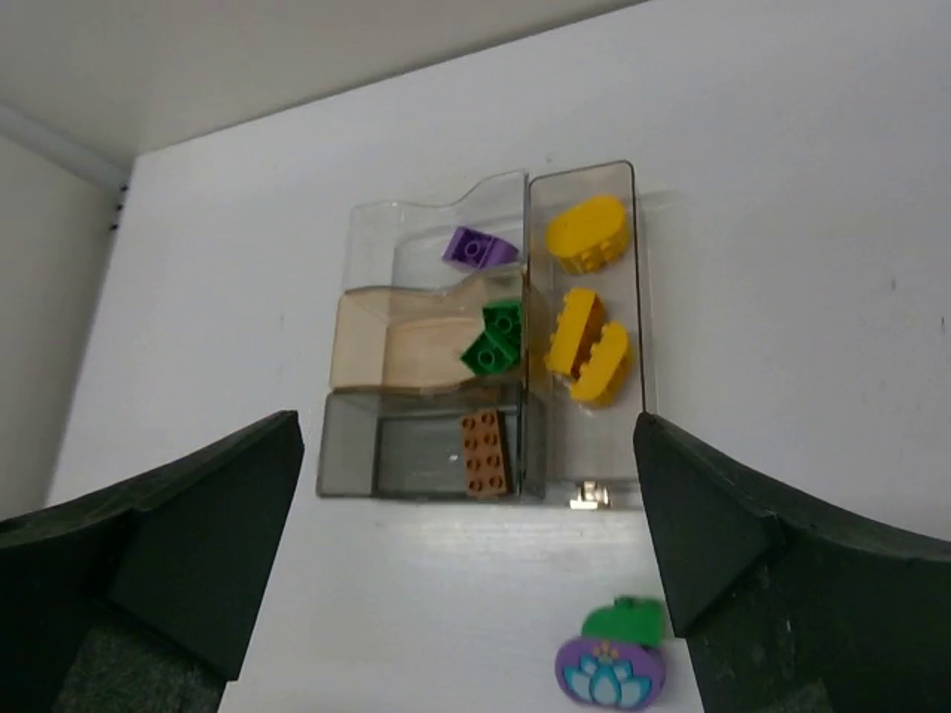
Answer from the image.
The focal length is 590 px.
<question>Which side of the small green curved brick at x=632, y=620 needs a block so the orange-brown brick at x=483, y=456 can't slide sideways into it, left or right, from the camera's view?</question>
<answer>left</answer>
<question>A robot computes the horizontal offset from the small green curved brick at x=632, y=620 to the orange-brown brick at x=483, y=456 in image pixels, with x increasing rightward. Is that offset positive or negative?</question>
<answer>negative</answer>
